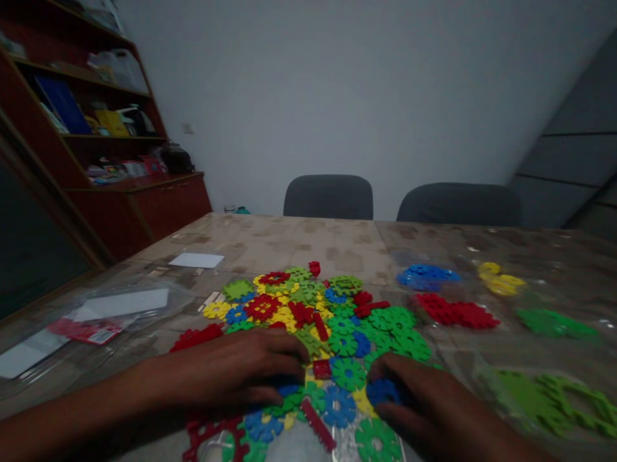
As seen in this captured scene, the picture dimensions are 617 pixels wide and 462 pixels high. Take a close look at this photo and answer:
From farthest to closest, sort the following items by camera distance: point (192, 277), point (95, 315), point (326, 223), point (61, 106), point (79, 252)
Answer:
point (79, 252), point (61, 106), point (326, 223), point (192, 277), point (95, 315)

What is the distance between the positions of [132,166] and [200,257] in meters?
1.550

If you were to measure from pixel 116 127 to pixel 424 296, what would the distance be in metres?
1.960

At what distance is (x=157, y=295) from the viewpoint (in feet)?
1.154

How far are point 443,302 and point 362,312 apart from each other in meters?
0.139

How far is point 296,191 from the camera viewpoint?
36.73 inches

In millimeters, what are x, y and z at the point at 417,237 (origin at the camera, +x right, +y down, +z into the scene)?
(329, 25, 630)

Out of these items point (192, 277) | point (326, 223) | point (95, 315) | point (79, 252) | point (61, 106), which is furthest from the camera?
point (79, 252)

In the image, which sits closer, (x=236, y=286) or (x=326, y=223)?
(x=236, y=286)

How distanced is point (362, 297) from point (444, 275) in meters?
0.212

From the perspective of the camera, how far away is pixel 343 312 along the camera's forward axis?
1.101 feet

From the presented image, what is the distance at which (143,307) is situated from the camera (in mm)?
326

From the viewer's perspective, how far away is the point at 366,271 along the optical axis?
1.496 ft

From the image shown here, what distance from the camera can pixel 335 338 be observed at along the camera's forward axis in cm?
28.9

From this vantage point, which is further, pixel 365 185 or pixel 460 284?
pixel 365 185

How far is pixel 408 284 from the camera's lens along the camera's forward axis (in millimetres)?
416

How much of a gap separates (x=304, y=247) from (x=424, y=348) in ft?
1.146

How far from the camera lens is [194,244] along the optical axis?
0.548 m

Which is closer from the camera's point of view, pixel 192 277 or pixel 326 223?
pixel 192 277

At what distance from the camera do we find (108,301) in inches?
12.53

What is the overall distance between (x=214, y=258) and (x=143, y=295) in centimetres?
16.9

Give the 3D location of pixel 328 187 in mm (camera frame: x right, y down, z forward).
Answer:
(85, -265, 909)

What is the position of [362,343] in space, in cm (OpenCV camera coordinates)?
(7.5, 20.9, 29.2)
